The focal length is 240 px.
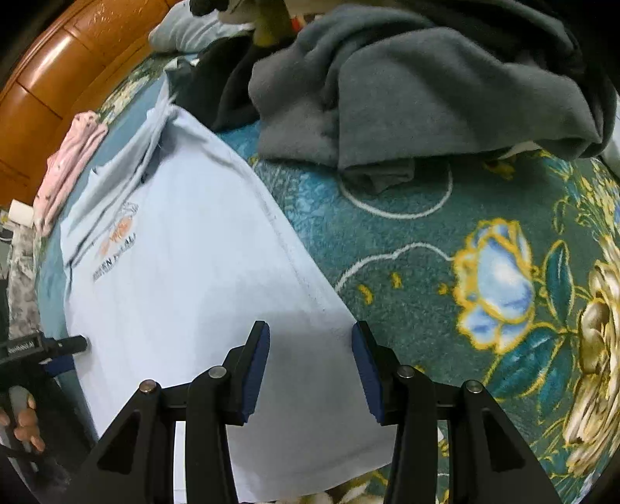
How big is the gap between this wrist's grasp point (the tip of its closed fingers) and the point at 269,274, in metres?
0.04

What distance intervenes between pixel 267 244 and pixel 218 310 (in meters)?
0.05

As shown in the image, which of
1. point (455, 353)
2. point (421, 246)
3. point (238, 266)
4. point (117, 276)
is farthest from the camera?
point (117, 276)

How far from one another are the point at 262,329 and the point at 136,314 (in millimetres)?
138

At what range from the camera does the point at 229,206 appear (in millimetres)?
156

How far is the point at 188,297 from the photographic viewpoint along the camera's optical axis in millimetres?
148

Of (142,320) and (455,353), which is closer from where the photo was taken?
(455,353)

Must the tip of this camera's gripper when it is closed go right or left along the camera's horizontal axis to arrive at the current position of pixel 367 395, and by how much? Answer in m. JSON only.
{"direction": "right", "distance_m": 0.022}

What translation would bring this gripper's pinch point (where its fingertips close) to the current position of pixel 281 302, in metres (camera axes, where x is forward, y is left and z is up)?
(0.002, 0.016, 0.016)

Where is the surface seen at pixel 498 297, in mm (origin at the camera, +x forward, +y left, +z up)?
(100, -105, -17)

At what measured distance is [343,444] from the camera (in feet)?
0.33

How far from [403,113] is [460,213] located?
0.07 m

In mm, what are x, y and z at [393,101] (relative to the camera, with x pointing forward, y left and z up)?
(82, -38, 73)

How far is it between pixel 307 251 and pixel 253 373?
0.246 ft

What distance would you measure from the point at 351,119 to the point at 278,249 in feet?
0.27

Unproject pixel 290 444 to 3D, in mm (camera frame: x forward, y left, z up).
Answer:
(107, 10, -101)

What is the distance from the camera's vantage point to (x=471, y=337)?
9.9cm

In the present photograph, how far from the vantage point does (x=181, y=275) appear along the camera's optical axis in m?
0.15

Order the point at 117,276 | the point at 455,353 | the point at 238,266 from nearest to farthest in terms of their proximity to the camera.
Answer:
the point at 455,353 < the point at 238,266 < the point at 117,276

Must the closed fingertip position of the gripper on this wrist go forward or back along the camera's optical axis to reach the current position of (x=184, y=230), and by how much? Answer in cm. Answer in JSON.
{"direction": "forward", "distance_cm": 3.4}

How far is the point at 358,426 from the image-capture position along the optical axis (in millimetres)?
103

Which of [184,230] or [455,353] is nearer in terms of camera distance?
[455,353]

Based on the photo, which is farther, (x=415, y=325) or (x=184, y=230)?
(x=184, y=230)

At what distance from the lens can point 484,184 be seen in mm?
117

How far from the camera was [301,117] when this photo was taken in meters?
0.13

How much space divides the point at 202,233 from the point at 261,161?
6.8 cm

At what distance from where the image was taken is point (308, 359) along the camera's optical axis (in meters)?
0.12
